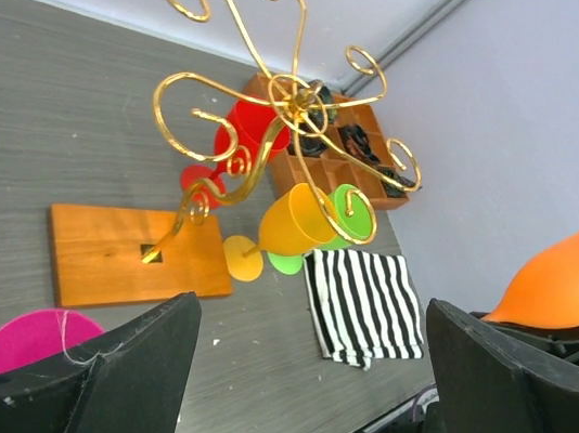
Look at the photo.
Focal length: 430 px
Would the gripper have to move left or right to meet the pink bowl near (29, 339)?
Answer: Left.
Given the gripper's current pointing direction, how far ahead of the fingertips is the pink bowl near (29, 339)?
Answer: Roughly 7.5 centimetres ahead of the tips.
